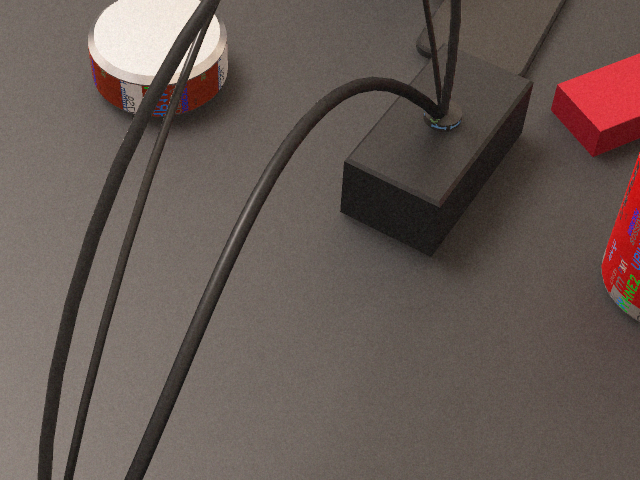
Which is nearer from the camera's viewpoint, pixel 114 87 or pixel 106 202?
pixel 106 202

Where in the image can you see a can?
(143,47)

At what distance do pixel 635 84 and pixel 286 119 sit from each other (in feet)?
0.708

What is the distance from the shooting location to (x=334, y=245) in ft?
2.299

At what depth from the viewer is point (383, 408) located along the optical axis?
0.635 metres

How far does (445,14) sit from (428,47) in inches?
1.38

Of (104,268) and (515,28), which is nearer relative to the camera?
(104,268)

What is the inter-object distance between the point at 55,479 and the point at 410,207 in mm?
235

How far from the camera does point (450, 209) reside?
0.684 m

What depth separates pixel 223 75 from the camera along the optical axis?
76.6 centimetres

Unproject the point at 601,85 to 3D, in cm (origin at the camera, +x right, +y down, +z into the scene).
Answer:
(17.3, -9.5, 75.7)

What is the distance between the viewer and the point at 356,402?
0.636 meters

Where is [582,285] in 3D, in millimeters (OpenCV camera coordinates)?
(147, 25, 689)

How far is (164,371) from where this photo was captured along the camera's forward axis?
2.113 ft

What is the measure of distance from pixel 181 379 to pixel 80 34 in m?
0.368

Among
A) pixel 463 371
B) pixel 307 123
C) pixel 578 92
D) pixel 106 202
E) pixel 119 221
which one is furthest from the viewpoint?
pixel 578 92

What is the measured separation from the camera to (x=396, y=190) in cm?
67.2

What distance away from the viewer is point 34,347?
65.0cm
